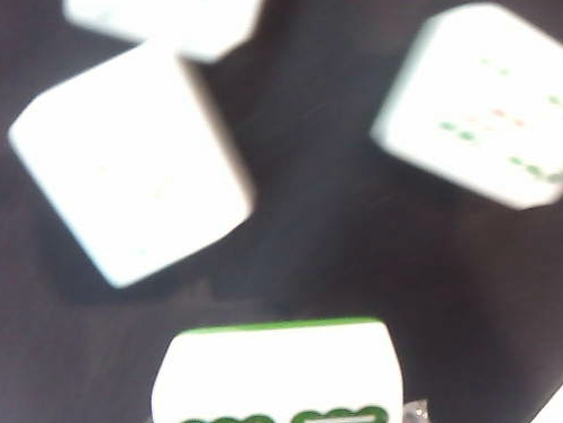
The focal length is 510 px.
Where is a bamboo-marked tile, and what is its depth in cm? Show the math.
Position in the image: (278, 421)
Edges: (153, 417), (403, 407)
Apparent size = √((403 - 153)² + (417 - 407)²) = 250 px
Actual size ≈ 4.6 cm
Distance from the camera = focal length · actual size / apparent size = 510 · 4.6 / 250 = 9.4 cm
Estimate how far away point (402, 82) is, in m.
0.138
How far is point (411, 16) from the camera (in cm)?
13.5
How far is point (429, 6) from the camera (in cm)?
13.4
